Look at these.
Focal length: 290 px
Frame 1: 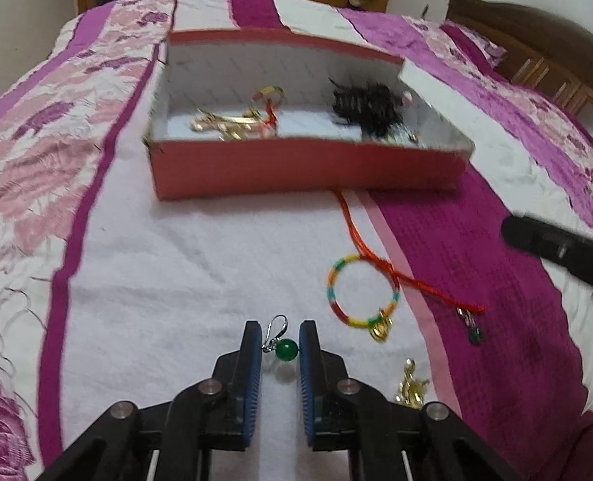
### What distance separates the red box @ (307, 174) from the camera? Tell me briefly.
19.3 centimetres, roughly.

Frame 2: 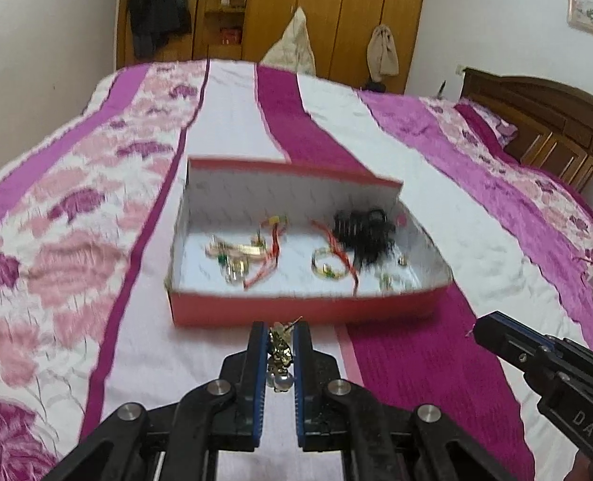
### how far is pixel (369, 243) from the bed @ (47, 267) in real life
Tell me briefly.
roughly 38.0 centimetres

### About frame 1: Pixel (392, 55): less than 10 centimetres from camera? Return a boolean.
False

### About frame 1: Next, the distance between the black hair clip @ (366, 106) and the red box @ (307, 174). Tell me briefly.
Best guess: 15.4 centimetres.

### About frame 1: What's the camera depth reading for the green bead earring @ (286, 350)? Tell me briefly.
Depth: 11.7 centimetres.

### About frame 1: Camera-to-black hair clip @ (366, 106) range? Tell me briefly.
Somewhere near 28.6 centimetres.

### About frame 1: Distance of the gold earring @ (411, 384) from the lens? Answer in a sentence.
The depth is 12.9 centimetres.

